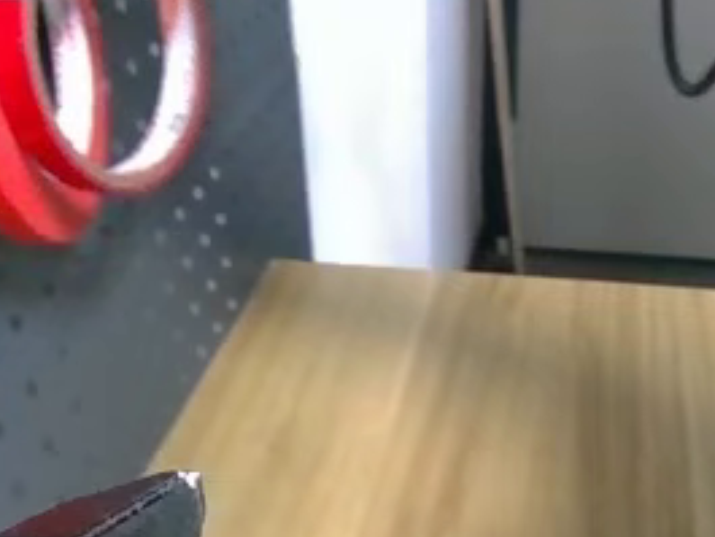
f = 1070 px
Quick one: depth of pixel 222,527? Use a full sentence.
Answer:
Relative to the camera, pixel 222,527 sits at a depth of 424 millimetres.
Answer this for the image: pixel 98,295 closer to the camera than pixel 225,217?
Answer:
yes
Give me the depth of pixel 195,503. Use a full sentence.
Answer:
Relative to the camera, pixel 195,503 sits at a depth of 104 millimetres.
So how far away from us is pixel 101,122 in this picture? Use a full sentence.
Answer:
From the viewpoint of this photo, pixel 101,122 is 361 millimetres away.
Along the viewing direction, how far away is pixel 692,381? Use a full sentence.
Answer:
Pixel 692,381 lies at roughly 500 millimetres from the camera.
